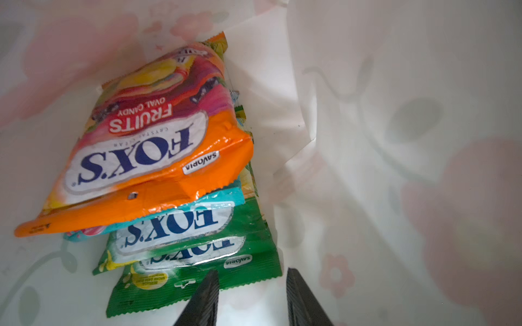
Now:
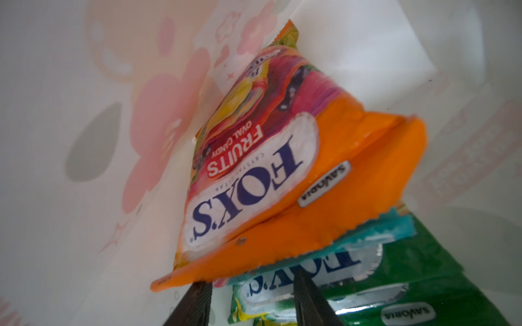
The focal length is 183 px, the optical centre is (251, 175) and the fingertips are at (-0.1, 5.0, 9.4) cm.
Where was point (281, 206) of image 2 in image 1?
[170, 171]
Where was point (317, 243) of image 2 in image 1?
[188, 199]
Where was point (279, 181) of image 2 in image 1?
[173, 153]
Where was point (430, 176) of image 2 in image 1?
[279, 183]
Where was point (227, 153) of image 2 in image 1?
[135, 116]
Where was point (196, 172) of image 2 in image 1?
[95, 123]
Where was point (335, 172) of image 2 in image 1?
[210, 156]
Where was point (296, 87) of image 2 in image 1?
[206, 90]
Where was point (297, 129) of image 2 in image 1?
[196, 120]
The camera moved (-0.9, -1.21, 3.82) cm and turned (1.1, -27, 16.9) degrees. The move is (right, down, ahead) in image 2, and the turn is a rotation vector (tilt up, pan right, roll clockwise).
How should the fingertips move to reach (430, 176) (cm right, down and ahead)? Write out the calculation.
Match in image 1: (279, 183)
Lens distortion: small
Corrected for the turn = (279, 183) rotated by (-1.1, 27, -16.9) degrees = (383, 164)
Shift in x = 383 − 430 = -47 px
Pixels from centre = 383 − 251 = 132 px
Depth = (focal length × move right − pixels from centre × move ahead) / shift = (183 × (-0.9) − 132 × 3.82) / (-47) = (-164.7 − 504.24) / (-47) = -668.94 / (-47) = 14.2 cm
Right of the camera = (x − centre x) × depth / focal length = (430 − 251) × 14.2 / 183 = 13.9 cm
Down from the camera = (y − centre y) × depth / focal length = (176 − 175) × 14.2 / 183 = 0.1 cm
From the fingertips = (right, down, depth) − fingertips = (13.9, 0.1, 14.2) − (-0.1, 5.0, 9.4) = (14.0, -4.9, 4.8) cm
If I closed now, would that point be between the fingertips? no
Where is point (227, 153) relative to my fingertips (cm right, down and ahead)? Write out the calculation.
Match in image 1: (135, 116)
Lens distortion: small, but non-square pixels can throw off triangulation
Depth by eye ≈ 12.1 cm
Right of the camera = (x − centre x) × depth / focal length = (227 − 251) × 12.1 / 183 = -1.6 cm
Down from the camera = (y − centre y) × depth / focal length = (153 − 175) × 12.1 / 183 = -1.5 cm
From the fingertips = (right, down, depth) − fingertips = (-1.6, -1.5, 12.1) − (-0.1, 5.0, 9.4) = (-1.5, -6.5, 2.7) cm
If I closed now, would that point be between the fingertips? no
